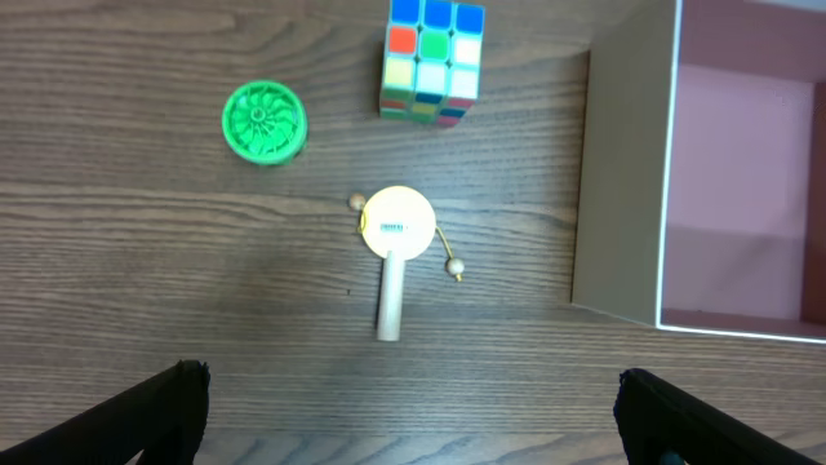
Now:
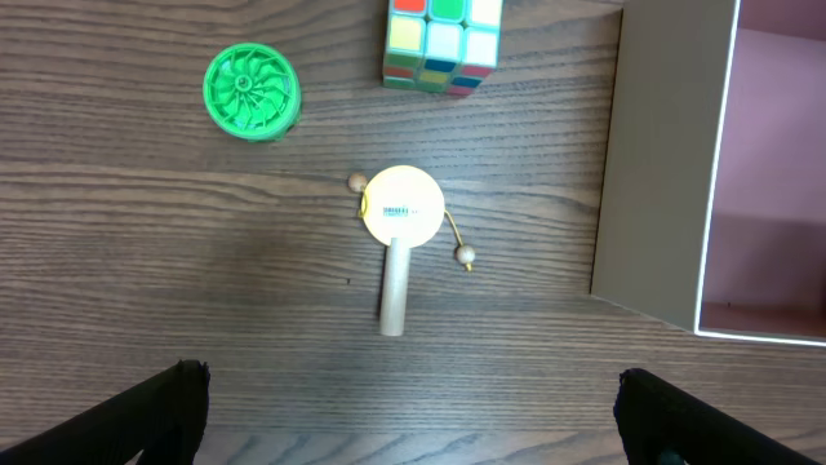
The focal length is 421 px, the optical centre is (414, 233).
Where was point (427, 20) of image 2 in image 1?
[417, 60]
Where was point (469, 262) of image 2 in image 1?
[458, 274]
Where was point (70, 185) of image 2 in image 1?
[99, 205]
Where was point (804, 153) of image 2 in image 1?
[758, 173]
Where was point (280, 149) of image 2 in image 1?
[288, 172]
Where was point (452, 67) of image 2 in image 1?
[439, 100]
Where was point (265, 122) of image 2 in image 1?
[275, 148]
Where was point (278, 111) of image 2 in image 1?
[287, 139]
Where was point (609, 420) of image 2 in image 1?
[595, 423]
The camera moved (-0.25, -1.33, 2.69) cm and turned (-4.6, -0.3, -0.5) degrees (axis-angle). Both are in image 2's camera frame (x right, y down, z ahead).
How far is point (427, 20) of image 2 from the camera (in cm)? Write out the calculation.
Match in image 1: (417, 60)
Lens distortion: small
Without the rotation = (417, 60) rotated by (4.6, 0.3, 0.5) degrees = (421, 19)
Parallax in x = 421 − 427 = -6 px, too small to triangulate
Depth ≈ 20.3 cm
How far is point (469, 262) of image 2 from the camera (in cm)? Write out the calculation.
Match in image 1: (458, 274)
Lens distortion: small
Without the rotation = (458, 274) rotated by (4.6, 0.3, 0.5) degrees = (460, 240)
Parallax in y = 240 − 262 = -22 px
Pixels from centre = 240 − 233 = 7 px
Depth = (focal length × move down − pixels from centre × move ahead) ÷ parallax = (421 × (-1.33) − 7 × 2.69) ÷ (-22) = (-559.93 − 18.83) ÷ (-22) = -578.76 ÷ (-22) = 26.3 cm
